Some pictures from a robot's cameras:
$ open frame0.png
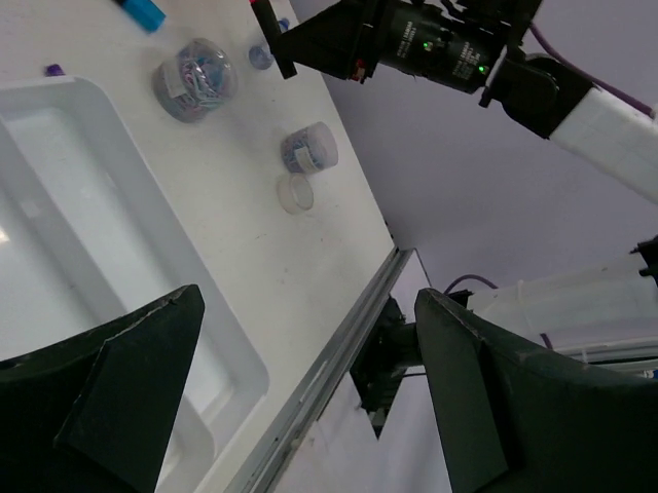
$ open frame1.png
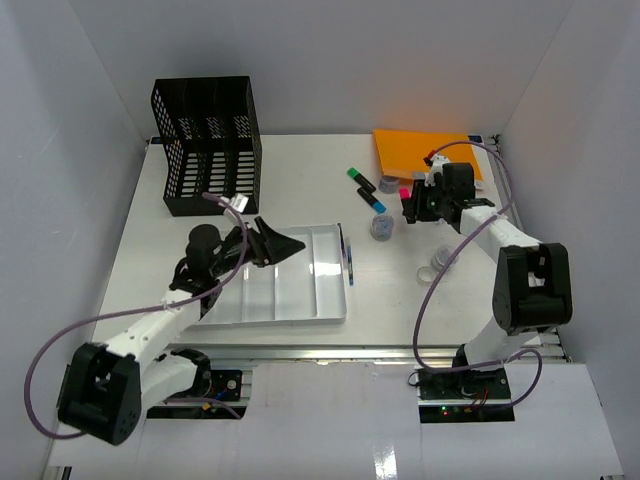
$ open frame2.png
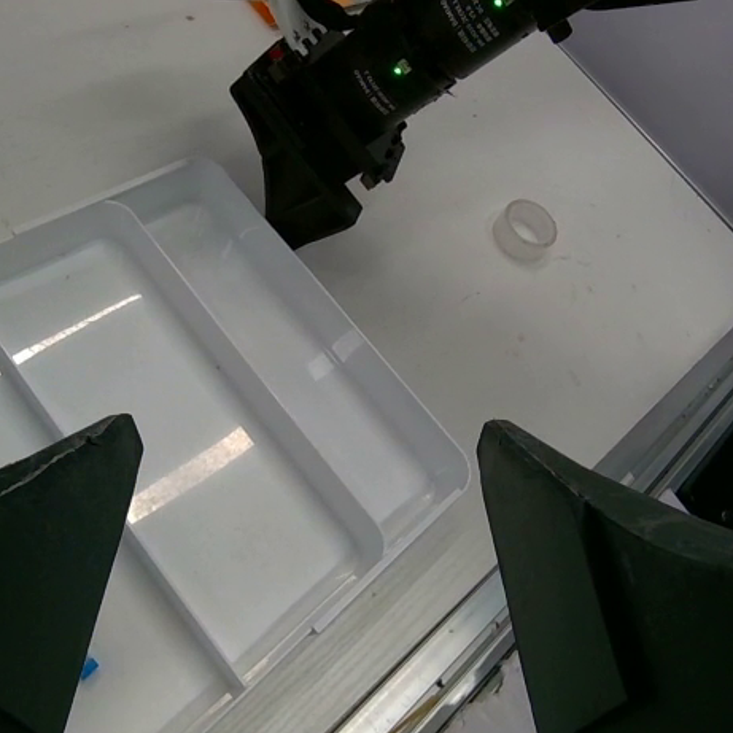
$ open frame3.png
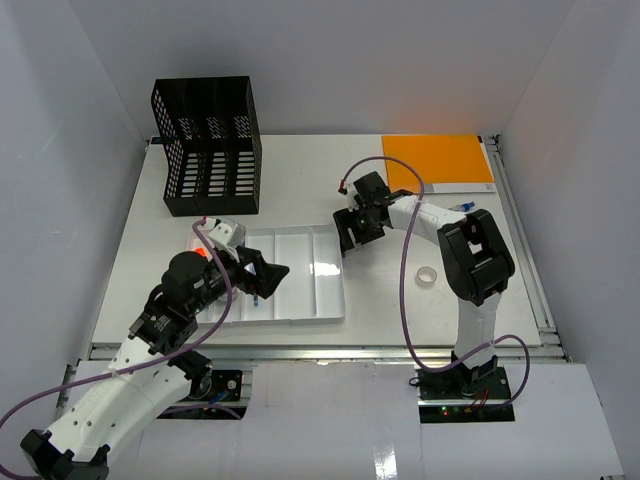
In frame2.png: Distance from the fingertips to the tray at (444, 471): 255 mm.
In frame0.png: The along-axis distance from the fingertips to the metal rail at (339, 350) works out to 145 mm.
